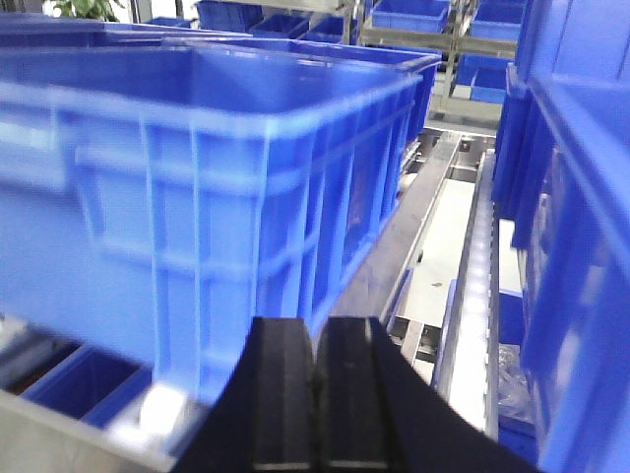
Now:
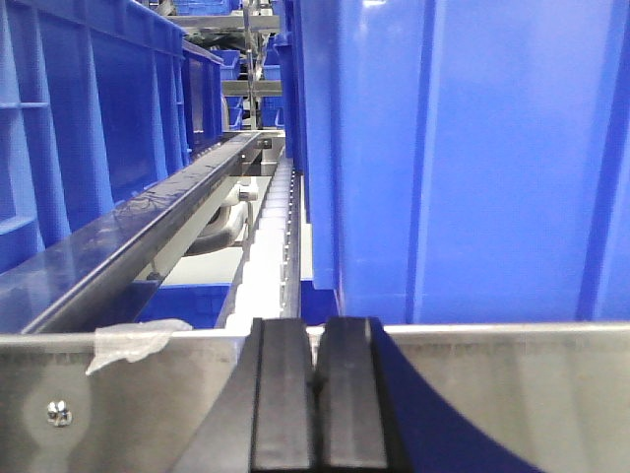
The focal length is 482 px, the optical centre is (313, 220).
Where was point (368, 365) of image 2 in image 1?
on the gripper
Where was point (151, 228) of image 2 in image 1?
hidden
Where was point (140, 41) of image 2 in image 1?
[386, 115]
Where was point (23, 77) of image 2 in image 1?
[307, 217]
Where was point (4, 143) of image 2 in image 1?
[286, 276]
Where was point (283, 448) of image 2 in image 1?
moved
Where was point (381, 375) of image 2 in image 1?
on the gripper
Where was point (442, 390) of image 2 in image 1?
out of view
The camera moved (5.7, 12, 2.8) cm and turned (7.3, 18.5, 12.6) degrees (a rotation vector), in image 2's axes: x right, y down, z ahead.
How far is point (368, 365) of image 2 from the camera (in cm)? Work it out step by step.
Match in image 1: it moves with the camera, so can't triangulate
Depth by eye: about 9.1 cm
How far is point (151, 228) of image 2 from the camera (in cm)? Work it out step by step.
Match in image 1: hidden, so can't triangulate
Depth by eye: about 30.1 cm
